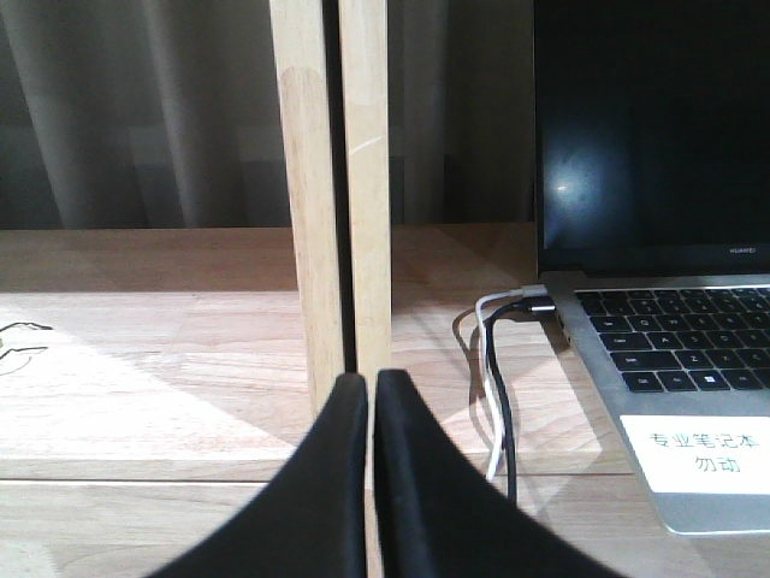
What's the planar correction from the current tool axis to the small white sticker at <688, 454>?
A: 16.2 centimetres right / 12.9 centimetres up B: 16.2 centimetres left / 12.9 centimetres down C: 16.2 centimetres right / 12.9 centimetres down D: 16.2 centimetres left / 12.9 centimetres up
C
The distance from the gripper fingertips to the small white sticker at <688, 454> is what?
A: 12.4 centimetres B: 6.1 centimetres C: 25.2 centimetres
C
